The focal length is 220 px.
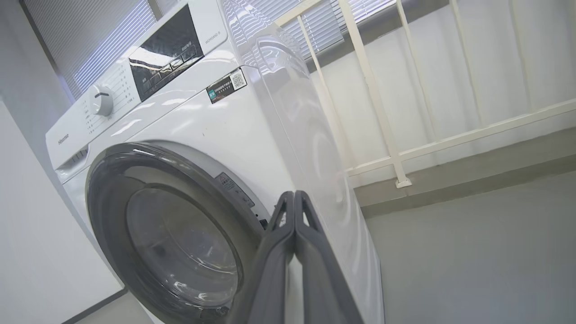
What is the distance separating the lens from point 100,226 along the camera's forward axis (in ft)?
1.490

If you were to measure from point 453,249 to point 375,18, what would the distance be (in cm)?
94.0

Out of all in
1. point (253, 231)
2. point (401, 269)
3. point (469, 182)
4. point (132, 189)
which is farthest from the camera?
point (469, 182)

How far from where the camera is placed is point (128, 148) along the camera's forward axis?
36.2 cm

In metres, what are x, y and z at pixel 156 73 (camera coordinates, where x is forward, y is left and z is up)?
(0.364, 0.220, 0.147)

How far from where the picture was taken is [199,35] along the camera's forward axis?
32.2 centimetres

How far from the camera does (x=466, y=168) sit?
1014 mm

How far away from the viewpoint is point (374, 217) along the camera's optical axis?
1.053 m

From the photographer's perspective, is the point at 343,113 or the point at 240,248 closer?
the point at 240,248

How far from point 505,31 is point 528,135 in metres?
0.477

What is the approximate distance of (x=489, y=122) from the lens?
916mm

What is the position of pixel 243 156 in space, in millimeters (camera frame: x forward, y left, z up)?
(333, 69, 8)

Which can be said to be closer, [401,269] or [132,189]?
[132,189]

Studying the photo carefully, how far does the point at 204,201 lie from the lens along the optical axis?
341 millimetres

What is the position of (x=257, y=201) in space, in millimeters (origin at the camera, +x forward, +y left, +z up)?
(338, 49, -60)

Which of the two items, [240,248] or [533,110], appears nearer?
[240,248]

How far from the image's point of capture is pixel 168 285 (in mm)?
510

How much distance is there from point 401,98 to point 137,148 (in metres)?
1.017

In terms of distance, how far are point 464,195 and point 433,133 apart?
0.937ft

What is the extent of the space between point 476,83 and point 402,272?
803 mm

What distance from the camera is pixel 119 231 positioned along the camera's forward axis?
468 mm

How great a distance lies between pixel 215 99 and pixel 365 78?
83.9 centimetres

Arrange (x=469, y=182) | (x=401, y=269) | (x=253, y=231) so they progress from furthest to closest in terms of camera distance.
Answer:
(x=469, y=182)
(x=401, y=269)
(x=253, y=231)
